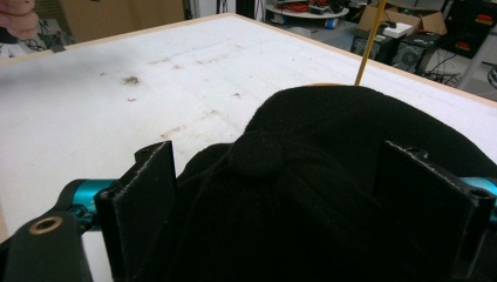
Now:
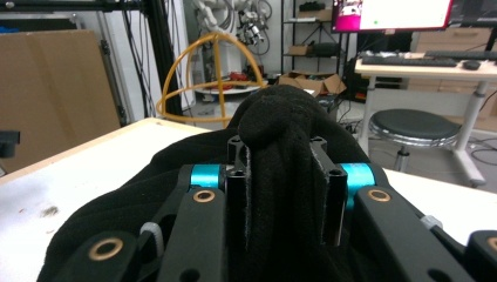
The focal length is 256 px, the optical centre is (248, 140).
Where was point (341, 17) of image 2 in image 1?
out of view
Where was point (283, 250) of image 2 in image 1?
moved
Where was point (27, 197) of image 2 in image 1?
[107, 63]
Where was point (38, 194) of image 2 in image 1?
[117, 63]
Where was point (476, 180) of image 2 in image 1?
out of view
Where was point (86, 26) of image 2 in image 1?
out of view
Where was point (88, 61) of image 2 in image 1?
out of view
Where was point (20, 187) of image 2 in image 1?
[100, 53]
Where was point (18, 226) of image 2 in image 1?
[100, 87]
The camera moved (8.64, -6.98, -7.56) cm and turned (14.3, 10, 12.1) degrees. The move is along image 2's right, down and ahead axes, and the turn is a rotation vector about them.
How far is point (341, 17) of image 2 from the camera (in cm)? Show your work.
Same point in image 1: out of view, so can't triangulate
Depth ≈ 156.4 cm
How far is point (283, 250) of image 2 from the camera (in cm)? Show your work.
Same point in image 1: it moved, so can't triangulate
Depth ≈ 9.1 cm
